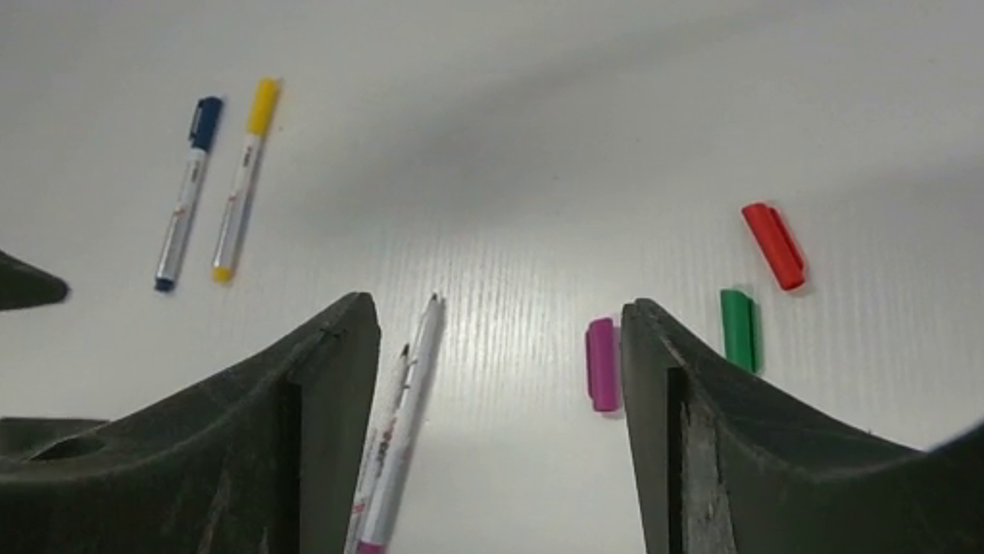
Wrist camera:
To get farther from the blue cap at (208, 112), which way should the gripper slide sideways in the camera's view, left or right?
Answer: right
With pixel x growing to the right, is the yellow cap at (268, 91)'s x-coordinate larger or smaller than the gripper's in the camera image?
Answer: smaller
